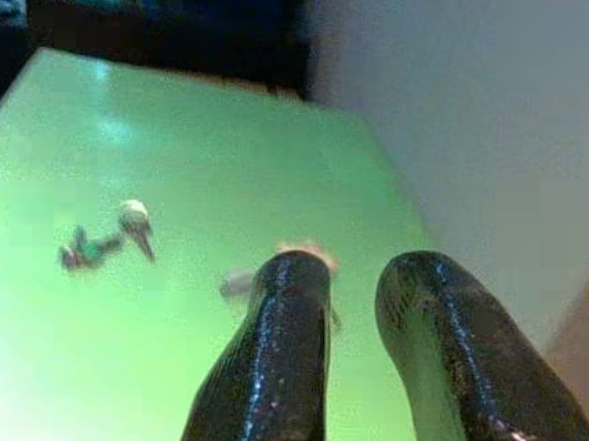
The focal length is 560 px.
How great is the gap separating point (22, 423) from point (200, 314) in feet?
0.435

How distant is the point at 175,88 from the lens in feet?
2.593

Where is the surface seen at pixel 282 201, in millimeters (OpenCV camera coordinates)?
(-13, -18, 567)

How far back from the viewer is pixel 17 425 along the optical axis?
30.0 cm

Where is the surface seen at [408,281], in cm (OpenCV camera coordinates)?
(1.8, 1.0, 8.8)

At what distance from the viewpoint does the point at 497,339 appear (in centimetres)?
6.8

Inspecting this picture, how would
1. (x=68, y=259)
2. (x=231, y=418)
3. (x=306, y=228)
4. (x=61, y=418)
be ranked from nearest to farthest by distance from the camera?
1. (x=231, y=418)
2. (x=61, y=418)
3. (x=68, y=259)
4. (x=306, y=228)

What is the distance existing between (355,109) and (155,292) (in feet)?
1.825

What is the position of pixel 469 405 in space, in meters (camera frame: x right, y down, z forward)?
(0.020, 0.021, 0.061)

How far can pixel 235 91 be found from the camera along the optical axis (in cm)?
82.8

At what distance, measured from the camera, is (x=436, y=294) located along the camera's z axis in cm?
7.8

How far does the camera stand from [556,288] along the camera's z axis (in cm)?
39.1

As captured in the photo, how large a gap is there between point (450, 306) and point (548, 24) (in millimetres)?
433

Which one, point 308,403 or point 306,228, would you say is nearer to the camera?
point 308,403

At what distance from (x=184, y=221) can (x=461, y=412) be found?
444mm

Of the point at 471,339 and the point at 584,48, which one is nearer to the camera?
the point at 471,339

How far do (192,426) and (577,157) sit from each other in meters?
0.390

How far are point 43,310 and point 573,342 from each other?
356 millimetres

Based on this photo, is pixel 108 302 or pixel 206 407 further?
pixel 108 302

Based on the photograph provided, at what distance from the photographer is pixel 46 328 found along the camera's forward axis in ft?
1.166

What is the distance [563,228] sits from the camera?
1.280 feet

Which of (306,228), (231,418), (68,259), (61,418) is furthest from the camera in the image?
(306,228)

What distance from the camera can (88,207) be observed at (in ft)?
1.548
